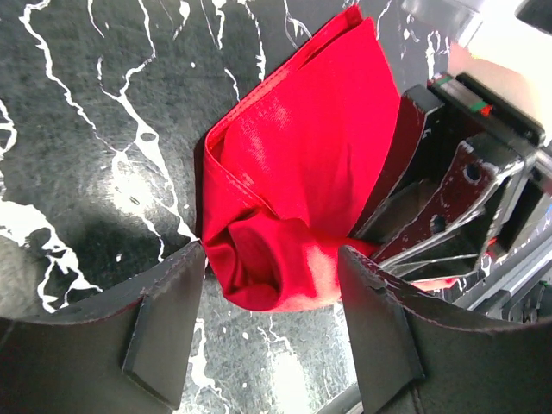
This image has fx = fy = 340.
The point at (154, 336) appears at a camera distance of 0.085 m.
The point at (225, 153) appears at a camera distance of 0.178 m.
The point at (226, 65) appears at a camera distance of 0.178 m.
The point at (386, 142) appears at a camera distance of 0.256 m.
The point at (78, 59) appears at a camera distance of 0.138 m.
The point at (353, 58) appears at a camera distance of 0.229 m.
